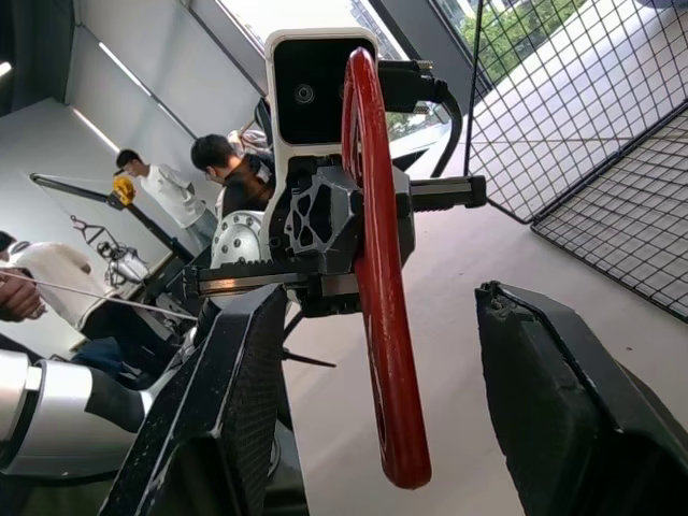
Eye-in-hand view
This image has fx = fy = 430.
> Tell me the distance from the camera to pixel (539, 182).
[1] 200 centimeters
[2] 117 centimeters
[3] 69 centimeters
[4] 40 centimeters
4
> Range to pixel (591, 368)?
[1] 18 centimeters
[2] 6 centimeters
[3] 4 centimeters
[4] 11 centimeters
2
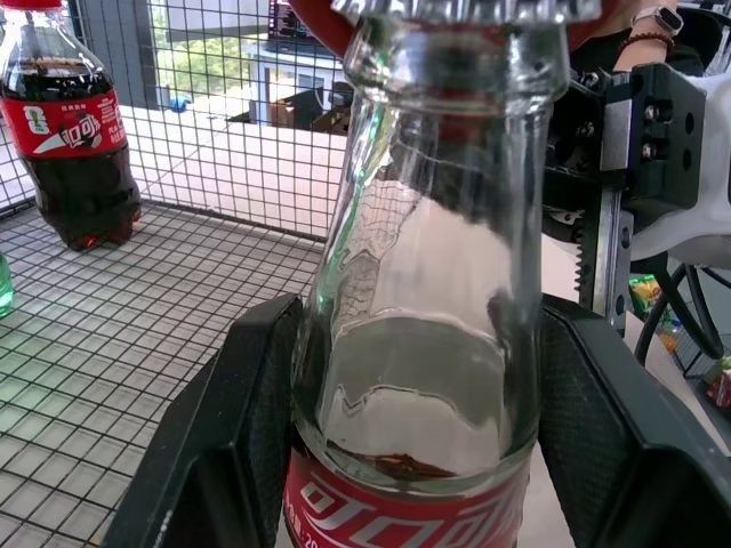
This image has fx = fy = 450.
> Tell me the distance from the camera to pixel (595, 298).
[1] 22 centimeters
[2] 7 centimeters
[3] 12 centimeters
[4] 39 centimeters
3
> Range to pixel (58, 45)?
[1] 47 centimeters
[2] 13 centimeters
[3] 88 centimeters
[4] 25 centimeters
4
